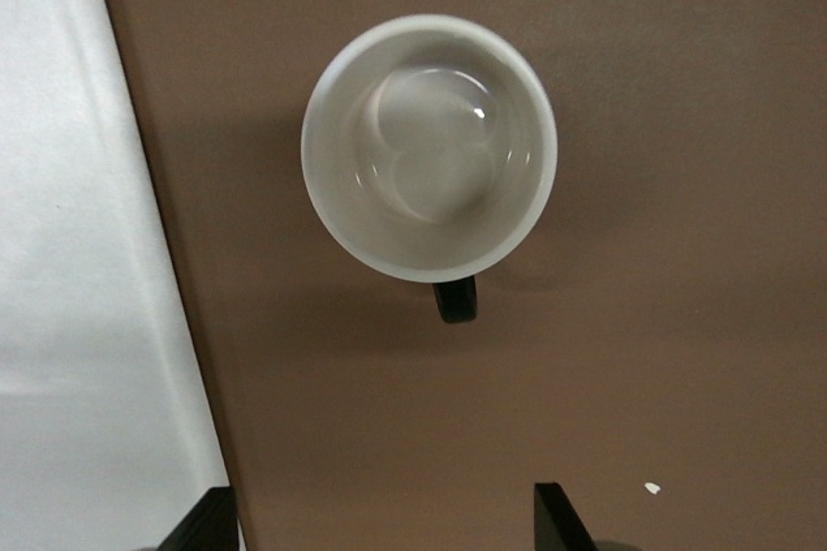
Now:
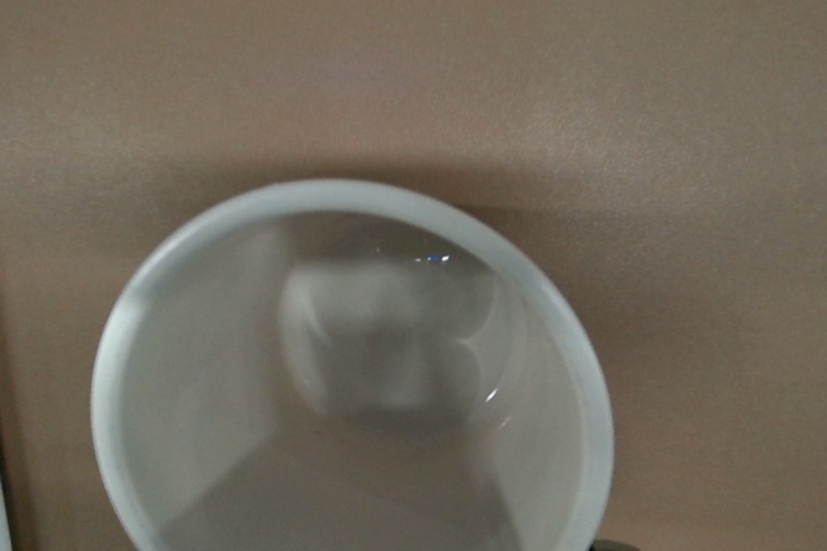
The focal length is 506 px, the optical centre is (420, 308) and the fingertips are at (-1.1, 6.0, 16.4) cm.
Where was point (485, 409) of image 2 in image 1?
[497, 185]
